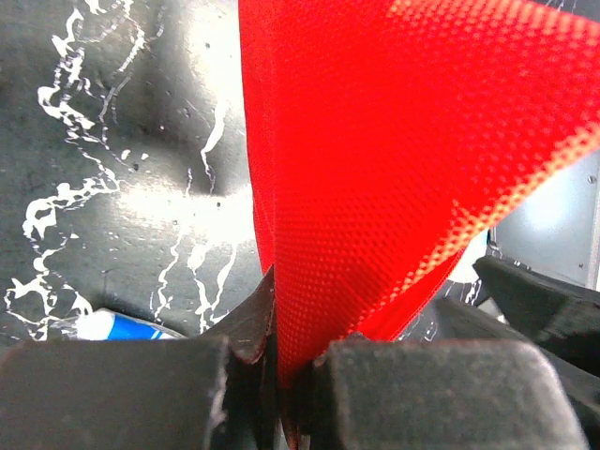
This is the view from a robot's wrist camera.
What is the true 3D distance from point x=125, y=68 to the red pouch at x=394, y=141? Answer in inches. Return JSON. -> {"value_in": 8.5}
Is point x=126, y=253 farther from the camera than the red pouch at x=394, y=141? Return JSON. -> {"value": true}
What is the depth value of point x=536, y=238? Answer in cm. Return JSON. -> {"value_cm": 37.1}
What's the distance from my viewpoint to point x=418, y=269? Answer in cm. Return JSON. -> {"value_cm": 6.1}
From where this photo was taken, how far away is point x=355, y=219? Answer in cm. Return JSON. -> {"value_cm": 6.3}
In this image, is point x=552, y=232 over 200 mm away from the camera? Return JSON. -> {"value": true}
